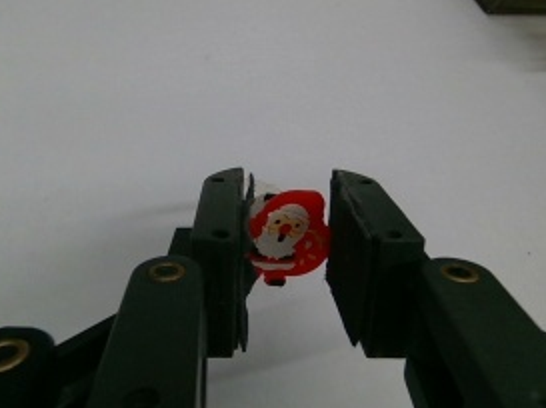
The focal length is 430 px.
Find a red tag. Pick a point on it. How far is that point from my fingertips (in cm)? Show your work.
Where the fingertips would meet: at (297, 229), depth ≈ 11.2 cm
Red tag: at (289, 229), depth ≈ 10.2 cm
Ahead = object depth − fingertip depth = 10.2 − 11.2 = -1.0 cm
Right of the fingertips ≈ -0.3 cm
Down from the fingertips ≈ -0.1 cm
Distance = √(ahead² + right² + down²) = √((-1.0)² + (-0.3)² + (-0.1)²) = 1.0 cm
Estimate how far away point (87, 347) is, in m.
0.069
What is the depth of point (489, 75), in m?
0.243
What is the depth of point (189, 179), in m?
0.157
